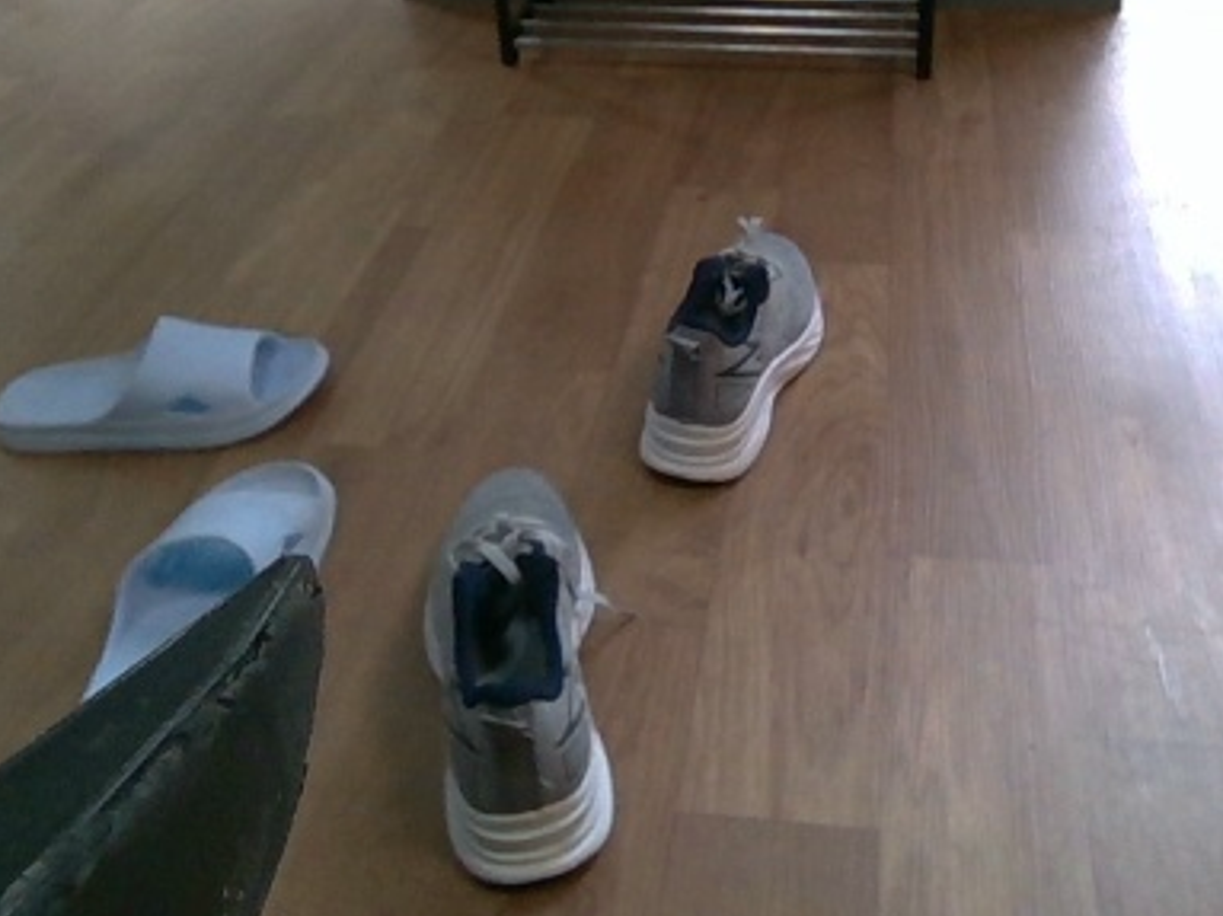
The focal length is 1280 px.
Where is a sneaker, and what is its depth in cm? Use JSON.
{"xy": [509, 588], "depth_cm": 65.7}
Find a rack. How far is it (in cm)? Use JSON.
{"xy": [787, 17], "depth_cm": 164.0}
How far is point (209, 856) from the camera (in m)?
0.082
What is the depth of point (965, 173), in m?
1.266
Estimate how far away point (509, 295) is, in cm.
108.1
